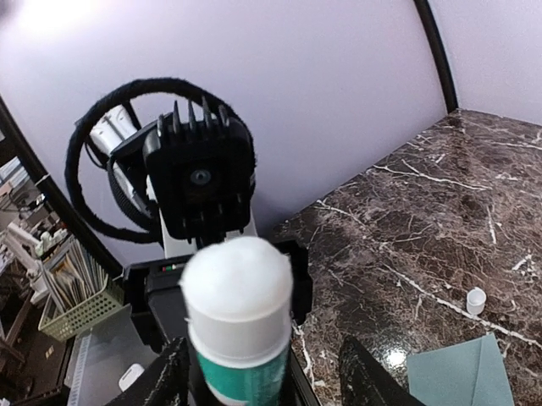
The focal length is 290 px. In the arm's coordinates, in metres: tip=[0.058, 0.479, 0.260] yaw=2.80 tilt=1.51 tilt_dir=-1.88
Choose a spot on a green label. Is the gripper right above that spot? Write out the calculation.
Green label: pixel (251, 386)
Going straight down, the gripper lands at: (285, 372)
Error right in the image ≈ 0.007 m, after correcting for the viewing angle (in raw pixels, the point is left of the landing spot)
Error up in the image ≈ -0.026 m
Image right, in the arm's axes = (cos(yaw), sin(yaw)) = (cos(2.80), sin(2.80)) = (-0.942, 0.335)
Image up, in the arm's axes = (-sin(yaw), cos(yaw)) = (-0.335, -0.942)
Move = error right * image right + error up * image up = 0.007 * (-0.942, 0.335) + (-0.026) * (-0.335, -0.942) = (0.002, 0.027) m
Target = tip + move = (0.058, 0.479) + (0.002, 0.027) = (0.060, 0.506) m
Length of the move = sqrt(0.002^2 + 0.027^2) = 0.027 m
Lined up (within 0.02 m)? 0.027 >= 0.02, so no
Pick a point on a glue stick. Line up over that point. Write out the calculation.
Glue stick: pixel (235, 283)
Going straight down, the gripper lands at: (285, 372)
Error right in the image ≈ 0.019 m, after correcting for the viewing angle (in raw pixels, the point is left of the landing spot)
Error up in the image ≈ -0.020 m, after correcting for the viewing angle (in raw pixels, the point is above the landing spot)
Image right, in the arm's axes = (cos(yaw), sin(yaw)) = (cos(2.80), sin(2.80)) = (-0.942, 0.335)
Image up, in the arm's axes = (-sin(yaw), cos(yaw)) = (-0.335, -0.942)
Move = error right * image right + error up * image up = 0.019 * (-0.942, 0.335) + (-0.020) * (-0.335, -0.942) = (-0.011, 0.025) m
Target = tip + move = (0.058, 0.479) + (-0.011, 0.025) = (0.047, 0.504) m
Length of the move = sqrt((-0.011)^2 + 0.025^2) = 0.027 m
Already lined up (within 0.02 m)? 0.027 >= 0.02, so no
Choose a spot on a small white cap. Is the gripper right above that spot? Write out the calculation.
Small white cap: pixel (477, 296)
Going straight down, the gripper lands at: (285, 372)
Error right in the image ≈ 0.169 m
Error up in the image ≈ 0.123 m
Image right, in the arm's axes = (cos(yaw), sin(yaw)) = (cos(2.80), sin(2.80)) = (-0.942, 0.335)
Image up, in the arm's axes = (-sin(yaw), cos(yaw)) = (-0.335, -0.942)
Move = error right * image right + error up * image up = 0.169 * (-0.942, 0.335) + 0.123 * (-0.335, -0.942) = (-0.200, -0.059) m
Target = tip + move = (0.058, 0.479) + (-0.200, -0.059) = (-0.142, 0.420) m
Length of the move = sqrt((-0.200)^2 + (-0.059)^2) = 0.209 m
Lined up (within 0.02 m)? 0.209 >= 0.02, so no
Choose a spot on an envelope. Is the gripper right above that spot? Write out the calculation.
Envelope: pixel (463, 374)
Going straight down, the gripper lands at: (285, 372)
Error right in the image ≈ 0.117 m
Error up in the image ≈ 0.048 m
Image right, in the arm's axes = (cos(yaw), sin(yaw)) = (cos(2.80), sin(2.80)) = (-0.942, 0.335)
Image up, in the arm's axes = (-sin(yaw), cos(yaw)) = (-0.335, -0.942)
Move = error right * image right + error up * image up = 0.117 * (-0.942, 0.335) + 0.048 * (-0.335, -0.942) = (-0.126, -0.006) m
Target = tip + move = (0.058, 0.479) + (-0.126, -0.006) = (-0.068, 0.473) m
Length of the move = sqrt((-0.126)^2 + (-0.006)^2) = 0.126 m
Lined up (within 0.02 m)? 0.126 >= 0.02, so no
